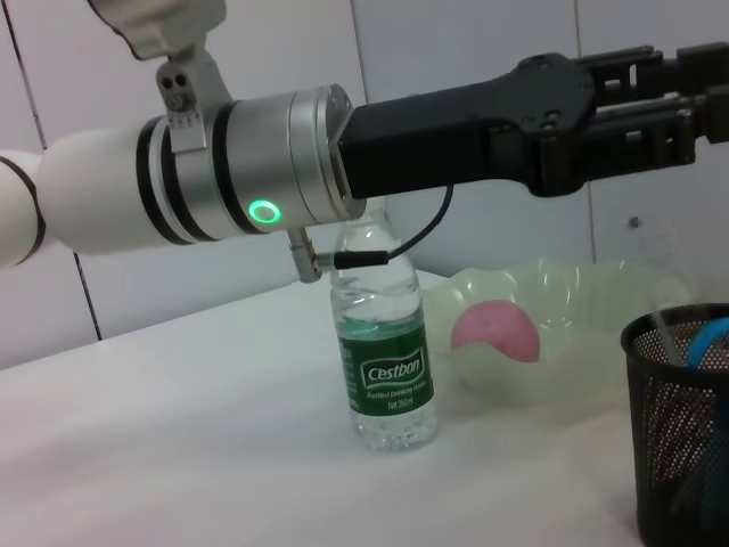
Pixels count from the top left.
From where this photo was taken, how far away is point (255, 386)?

Roughly 608mm from the viewpoint.

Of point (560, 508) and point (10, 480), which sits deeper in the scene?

Point (10, 480), by depth.

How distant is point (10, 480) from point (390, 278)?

They're about 323mm apart.

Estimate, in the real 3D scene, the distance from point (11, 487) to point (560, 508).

383mm

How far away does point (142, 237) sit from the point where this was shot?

I'd estimate 344mm.

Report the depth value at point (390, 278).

Close to 433mm.

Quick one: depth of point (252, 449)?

Roughly 497mm from the viewpoint.

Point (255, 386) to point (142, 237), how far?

Best guess: 288mm.

